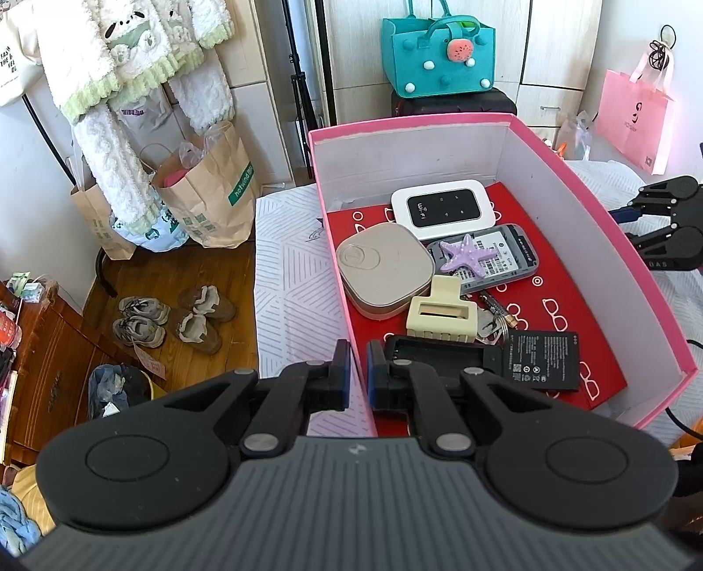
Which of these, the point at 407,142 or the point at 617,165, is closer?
the point at 407,142

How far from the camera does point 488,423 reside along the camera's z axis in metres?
0.070

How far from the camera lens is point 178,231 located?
996mm

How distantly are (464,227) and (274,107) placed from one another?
39.88 inches

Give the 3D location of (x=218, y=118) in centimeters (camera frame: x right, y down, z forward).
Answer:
(-46.4, -51.2, 93.2)

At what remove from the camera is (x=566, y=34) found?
77.0 cm

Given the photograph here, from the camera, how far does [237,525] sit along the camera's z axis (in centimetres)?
3.8

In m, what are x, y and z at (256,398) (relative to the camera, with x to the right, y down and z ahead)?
(-0.028, 0.035, 0.084)

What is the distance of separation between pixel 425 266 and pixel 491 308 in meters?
0.065

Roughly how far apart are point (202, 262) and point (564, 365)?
1.248 meters

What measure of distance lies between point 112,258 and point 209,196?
1.990 feet

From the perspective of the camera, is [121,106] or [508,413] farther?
[121,106]

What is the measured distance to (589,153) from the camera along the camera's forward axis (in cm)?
103.9

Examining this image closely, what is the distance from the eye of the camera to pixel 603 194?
369mm

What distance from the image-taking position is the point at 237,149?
3.176ft

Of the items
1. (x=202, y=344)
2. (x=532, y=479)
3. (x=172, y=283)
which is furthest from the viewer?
(x=172, y=283)

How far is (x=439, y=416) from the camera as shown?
2.73 inches

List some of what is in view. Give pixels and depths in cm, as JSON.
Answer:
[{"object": "white Wi-Fi router", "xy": [442, 209], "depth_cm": 31.1}, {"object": "black battery", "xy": [543, 360], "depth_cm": 20.6}, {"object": "black charger cradle", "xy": [433, 354], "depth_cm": 22.5}, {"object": "beige rounded case", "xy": [385, 268], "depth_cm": 26.9}, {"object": "purple starfish", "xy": [466, 257], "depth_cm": 27.6}, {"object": "grey phone", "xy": [501, 259], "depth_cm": 27.3}]
